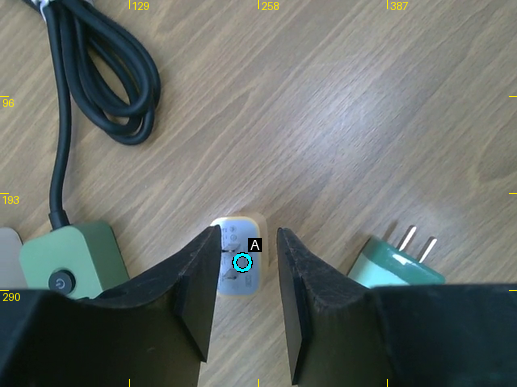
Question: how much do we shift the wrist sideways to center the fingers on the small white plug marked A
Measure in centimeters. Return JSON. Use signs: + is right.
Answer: {"right_cm": -0.3}

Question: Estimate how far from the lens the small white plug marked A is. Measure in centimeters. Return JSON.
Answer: {"answer_cm": 16.1}

